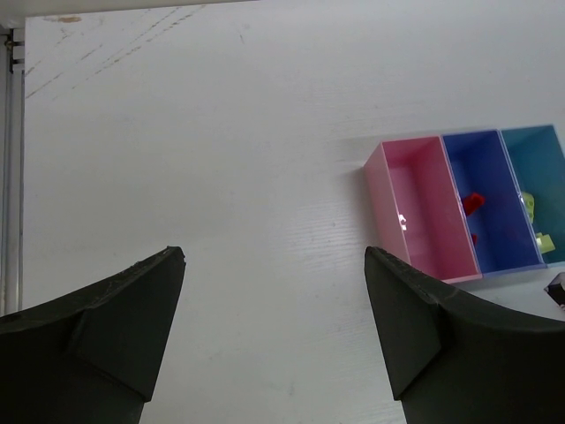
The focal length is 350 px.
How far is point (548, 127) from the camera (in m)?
0.417
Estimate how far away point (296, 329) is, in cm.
39.8
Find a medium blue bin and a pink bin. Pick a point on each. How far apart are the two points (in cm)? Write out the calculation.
Medium blue bin: pixel (481, 168), depth ~ 43.8 cm
Pink bin: pixel (418, 211), depth ~ 44.5 cm
Gap in the image plane ~ 9.6 cm
Depth gap = 44.5 - 43.8 = 0.7 cm
Distance = sqrt(gap in the image plane**2 + depth gap**2) = sqrt(9.6**2 + 0.7**2) = 9.6 cm
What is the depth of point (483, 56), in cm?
52.2
